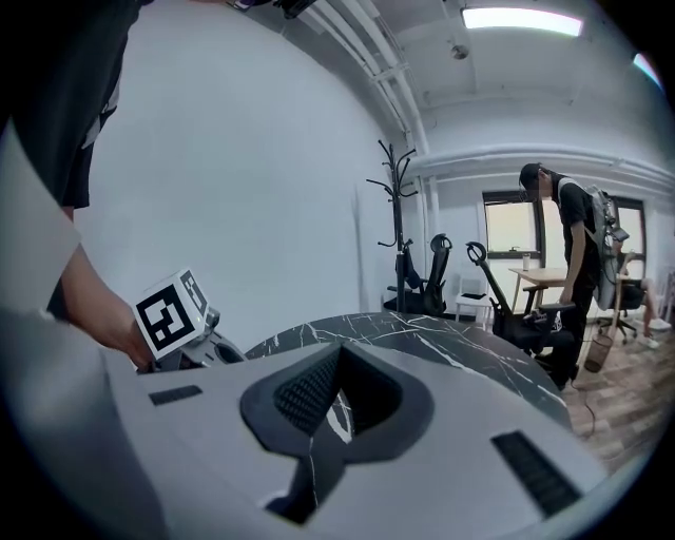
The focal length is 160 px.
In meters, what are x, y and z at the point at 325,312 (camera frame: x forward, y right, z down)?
(0.924, -0.108, 0.280)

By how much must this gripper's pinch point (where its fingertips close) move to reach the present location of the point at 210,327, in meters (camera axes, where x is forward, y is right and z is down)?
(0.057, -0.167, 0.027)

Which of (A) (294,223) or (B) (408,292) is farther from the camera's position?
(B) (408,292)

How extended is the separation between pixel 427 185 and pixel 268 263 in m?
2.212

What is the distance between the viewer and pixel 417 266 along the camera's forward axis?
209.4cm

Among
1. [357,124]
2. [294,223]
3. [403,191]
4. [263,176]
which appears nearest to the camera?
[263,176]

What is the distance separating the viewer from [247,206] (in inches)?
21.78

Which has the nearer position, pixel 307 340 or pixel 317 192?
pixel 307 340

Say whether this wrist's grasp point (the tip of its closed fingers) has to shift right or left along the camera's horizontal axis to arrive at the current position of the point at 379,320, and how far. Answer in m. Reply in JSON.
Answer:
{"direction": "right", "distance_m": 0.155}

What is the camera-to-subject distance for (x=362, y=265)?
1286 mm

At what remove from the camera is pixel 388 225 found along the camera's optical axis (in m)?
1.797

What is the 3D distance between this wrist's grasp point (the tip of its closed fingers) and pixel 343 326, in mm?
516

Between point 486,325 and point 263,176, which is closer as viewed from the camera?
point 263,176

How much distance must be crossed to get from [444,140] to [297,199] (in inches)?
89.76

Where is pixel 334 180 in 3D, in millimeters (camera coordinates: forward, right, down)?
(998, -58, -578)

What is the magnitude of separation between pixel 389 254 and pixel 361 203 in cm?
76.9

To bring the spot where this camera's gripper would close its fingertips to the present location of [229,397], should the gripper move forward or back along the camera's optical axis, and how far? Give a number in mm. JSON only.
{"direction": "back", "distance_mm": 63}

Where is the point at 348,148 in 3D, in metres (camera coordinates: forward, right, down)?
(1.134, 0.042, -0.976)

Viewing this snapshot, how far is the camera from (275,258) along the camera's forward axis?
66.4cm

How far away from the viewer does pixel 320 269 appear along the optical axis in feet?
2.934

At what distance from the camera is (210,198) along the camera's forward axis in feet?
1.432

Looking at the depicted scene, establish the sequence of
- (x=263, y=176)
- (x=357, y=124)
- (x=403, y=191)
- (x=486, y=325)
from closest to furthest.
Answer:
(x=263, y=176) < (x=357, y=124) < (x=486, y=325) < (x=403, y=191)

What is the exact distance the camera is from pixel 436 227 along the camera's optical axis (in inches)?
70.97

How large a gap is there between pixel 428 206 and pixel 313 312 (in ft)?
6.487

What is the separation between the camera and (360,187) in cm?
127.3

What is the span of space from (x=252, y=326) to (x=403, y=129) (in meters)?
2.781

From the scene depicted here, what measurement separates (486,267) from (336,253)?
1.024 meters
